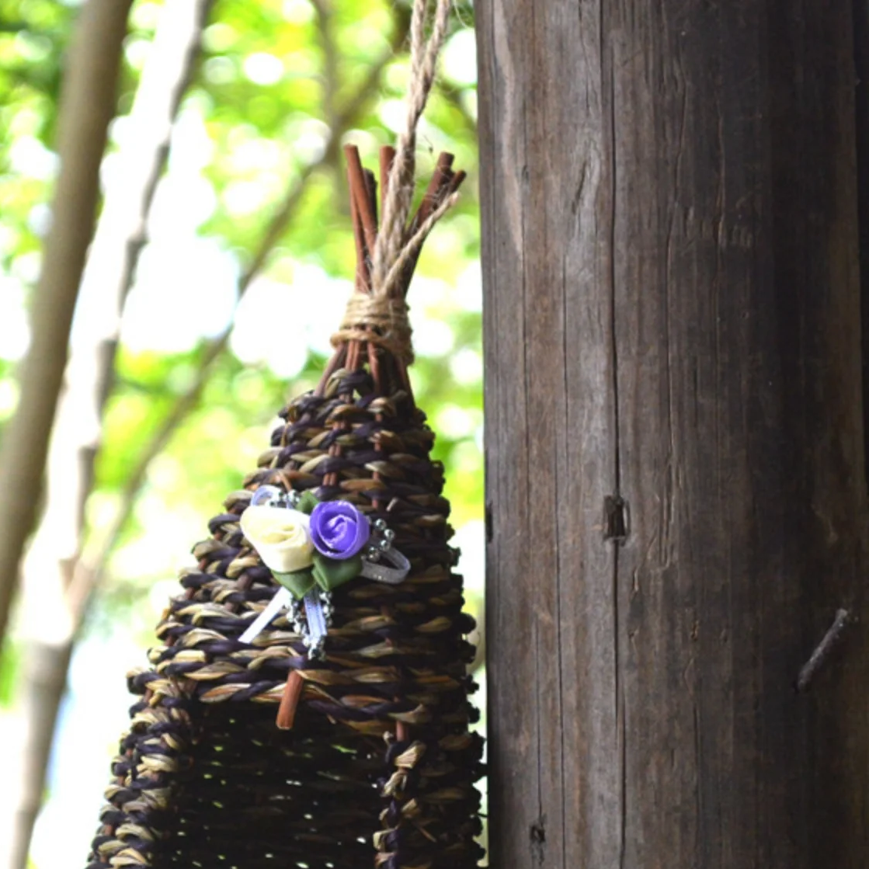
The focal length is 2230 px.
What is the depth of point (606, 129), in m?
0.556
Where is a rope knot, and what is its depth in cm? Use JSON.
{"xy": [377, 323], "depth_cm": 59.3}
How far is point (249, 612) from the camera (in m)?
0.577
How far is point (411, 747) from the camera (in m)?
0.555
